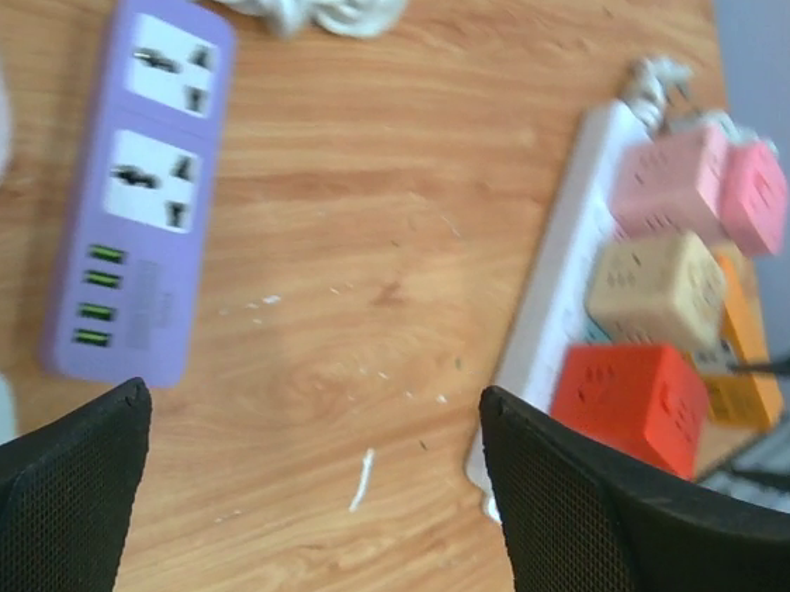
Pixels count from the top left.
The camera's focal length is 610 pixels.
In a horizontally mirrored copy of this shot, the red plug sits on which side of the lilac strip at pixel <144, 180>, right or left?
(a) right
(b) left
Answer: (b) left
Should a stitched panorama frame go on the right or left edge to reveal more space on the red plug's side of the gripper?
(a) right
(b) left
Answer: (a) right
Subtracting the camera distance of the beige cube at pixel <657, 290> from that of the lilac strip at pixel <144, 180>, is the result negative or positive?
(a) positive
(b) negative
Answer: (b) negative
After mirroring the image left-to-right, would the lilac strip at pixel <144, 180> sit to the left or right of the beige cube at pixel <657, 290>?
(a) right
(b) left
Answer: (a) right
Dragging the white strip at pixel <551, 293> to the left in the image: away from the centre or toward the centre?
(a) away from the centre
(b) toward the centre
Answer: (b) toward the centre
To centre the beige cube at pixel <657, 290>, which direction would be productive to pan, right or left?
(a) right
(b) left
Answer: (a) right
